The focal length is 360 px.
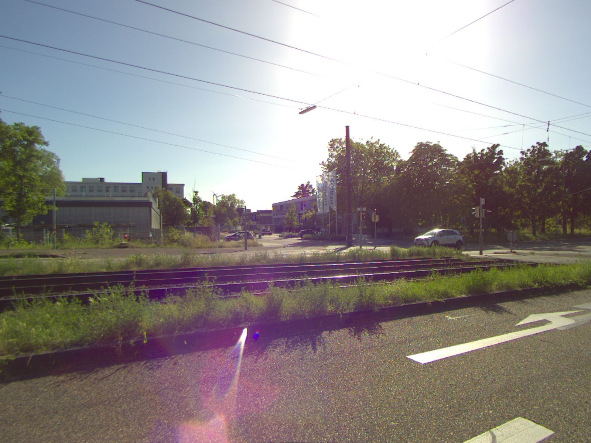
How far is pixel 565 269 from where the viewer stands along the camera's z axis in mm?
9934

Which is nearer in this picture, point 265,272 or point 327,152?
point 265,272

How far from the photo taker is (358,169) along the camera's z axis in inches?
2367

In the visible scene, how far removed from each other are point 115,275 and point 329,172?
46.8 meters

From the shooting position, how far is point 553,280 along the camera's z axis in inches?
356

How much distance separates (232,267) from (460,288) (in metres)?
7.13

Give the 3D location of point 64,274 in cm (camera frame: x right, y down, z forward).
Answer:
(-613, 135, 961)

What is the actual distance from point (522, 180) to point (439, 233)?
2699cm

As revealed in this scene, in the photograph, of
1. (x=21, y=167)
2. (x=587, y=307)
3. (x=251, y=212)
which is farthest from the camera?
(x=251, y=212)

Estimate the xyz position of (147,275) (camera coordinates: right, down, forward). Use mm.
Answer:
(-4343, 1524, 10612)

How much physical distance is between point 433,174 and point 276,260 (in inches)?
1501

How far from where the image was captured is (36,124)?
24.5m

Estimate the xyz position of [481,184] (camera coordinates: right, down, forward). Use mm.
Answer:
(23455, -4544, 45993)

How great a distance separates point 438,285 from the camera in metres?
7.27

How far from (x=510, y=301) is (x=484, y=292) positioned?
481mm

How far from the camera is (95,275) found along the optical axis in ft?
32.8

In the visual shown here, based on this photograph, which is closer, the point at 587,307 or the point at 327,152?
the point at 587,307

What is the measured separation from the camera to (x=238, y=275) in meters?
10.6

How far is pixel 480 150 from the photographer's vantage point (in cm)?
4619

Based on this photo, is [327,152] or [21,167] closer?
[21,167]

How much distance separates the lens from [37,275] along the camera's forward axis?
30.9 feet

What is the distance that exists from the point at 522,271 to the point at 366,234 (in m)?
46.1

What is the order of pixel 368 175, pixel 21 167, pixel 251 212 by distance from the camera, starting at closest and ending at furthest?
pixel 21 167 < pixel 251 212 < pixel 368 175
